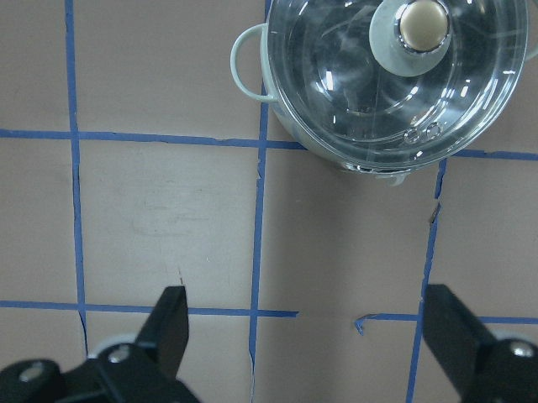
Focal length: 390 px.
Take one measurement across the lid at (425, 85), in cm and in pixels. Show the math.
Physical span ≈ 22.5 cm
Edge pixels: (276, 85), (514, 85)
Apparent span = 514 − 276 = 238 px
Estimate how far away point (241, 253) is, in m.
0.535
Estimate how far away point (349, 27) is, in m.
0.420
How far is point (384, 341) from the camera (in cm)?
56.8
